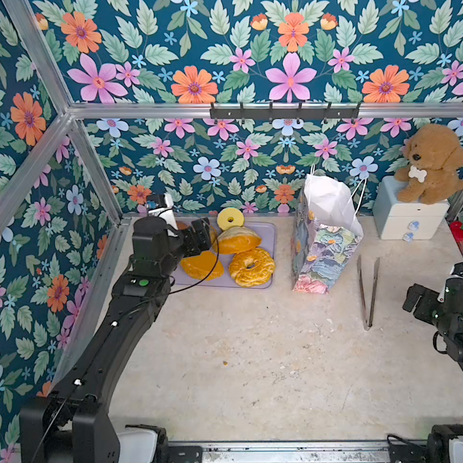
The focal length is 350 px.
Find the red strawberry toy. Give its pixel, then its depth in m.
(456, 230), 1.199 m
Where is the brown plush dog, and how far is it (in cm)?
(435, 165), 93.1 cm
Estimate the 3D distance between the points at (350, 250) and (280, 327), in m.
0.290
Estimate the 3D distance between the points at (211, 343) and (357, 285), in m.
0.455
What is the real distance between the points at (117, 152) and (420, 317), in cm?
95.6
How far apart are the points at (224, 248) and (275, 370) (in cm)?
38.2
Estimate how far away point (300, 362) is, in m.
0.899
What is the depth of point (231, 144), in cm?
106.0
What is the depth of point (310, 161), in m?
1.104
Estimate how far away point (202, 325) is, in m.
0.968
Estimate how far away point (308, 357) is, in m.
0.909
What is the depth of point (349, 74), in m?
0.892
